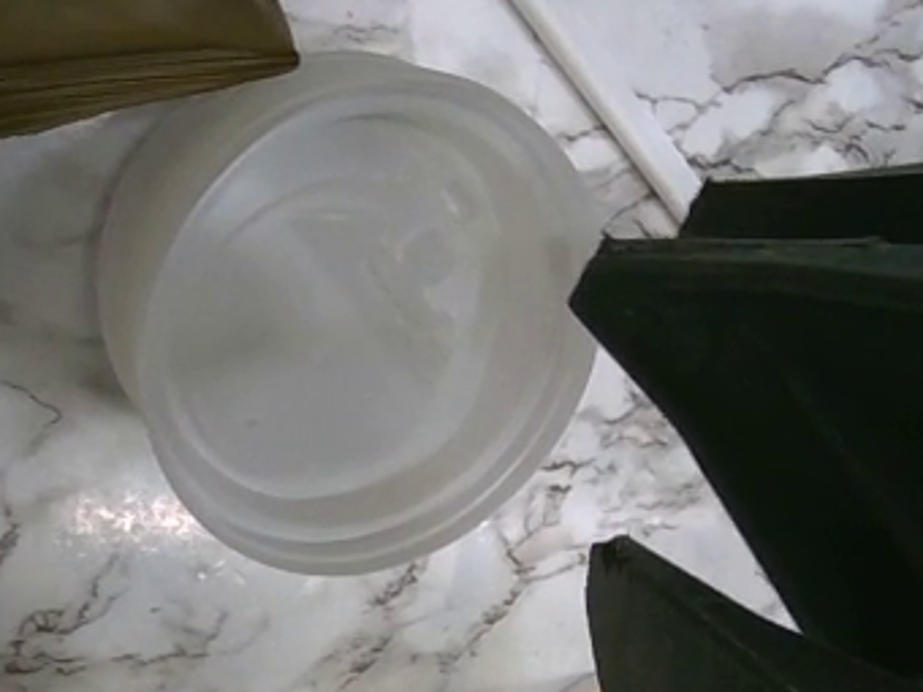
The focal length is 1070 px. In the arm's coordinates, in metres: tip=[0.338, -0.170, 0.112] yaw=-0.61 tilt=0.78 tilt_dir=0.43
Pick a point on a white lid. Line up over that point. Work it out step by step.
White lid: at (348, 242)
Going straight down, the gripper lands at: (178, 482)
Error right in the picture ≈ 0.033 m
Error up in the picture ≈ 0.042 m
Picture right, in the arm's axes = (cos(yaw), sin(yaw)) = (cos(-0.61), sin(-0.61)) = (0.820, -0.573)
Picture up, in the arm's axes = (-sin(yaw), cos(yaw)) = (0.573, 0.820)
Move = error right × picture right + error up × picture up = 0.033 × (0.820, -0.573) + 0.042 × (0.573, 0.820) = (0.051, 0.016) m
New position = tip + move = (0.338, -0.170) + (0.051, 0.016) = (0.389, -0.154) m
Distance to move = √(0.051² + 0.016²) = 0.053 m
Lined up already (within 0.02 m)? 0.053 ≥ 0.02, so no
